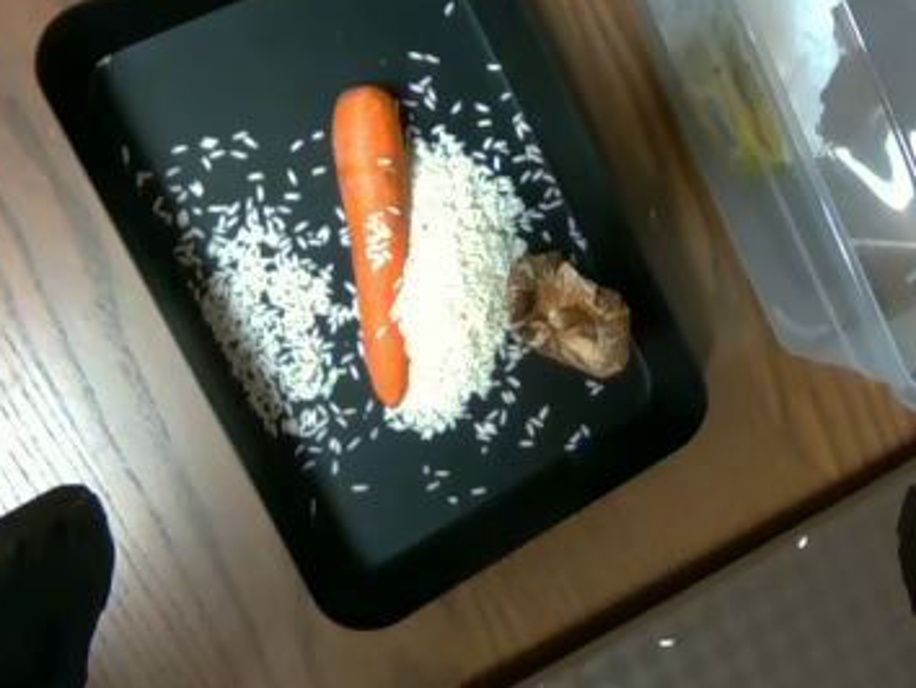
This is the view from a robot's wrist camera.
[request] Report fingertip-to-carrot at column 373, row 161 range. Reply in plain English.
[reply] I estimate 0.271 m.
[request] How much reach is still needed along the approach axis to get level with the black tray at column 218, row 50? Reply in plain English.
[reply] 0.289 m along the approach axis.
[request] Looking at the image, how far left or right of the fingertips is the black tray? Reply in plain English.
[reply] From here, 0.126 m left.
